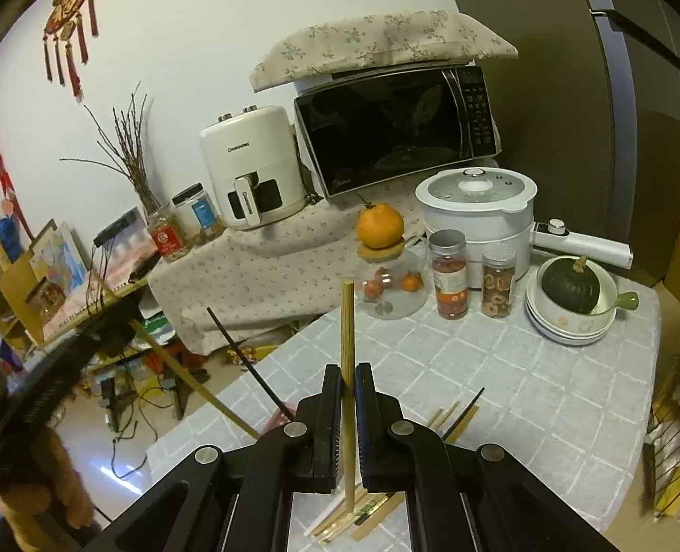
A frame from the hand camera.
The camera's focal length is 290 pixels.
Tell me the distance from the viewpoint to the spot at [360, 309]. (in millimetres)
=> About 569 millimetres
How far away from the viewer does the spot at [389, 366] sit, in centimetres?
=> About 43.5 centimetres
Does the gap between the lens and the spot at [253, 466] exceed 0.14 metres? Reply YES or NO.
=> NO
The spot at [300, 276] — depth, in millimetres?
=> About 764 millimetres
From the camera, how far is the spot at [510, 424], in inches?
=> About 11.4 inches
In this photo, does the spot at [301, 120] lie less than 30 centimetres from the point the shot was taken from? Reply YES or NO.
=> NO
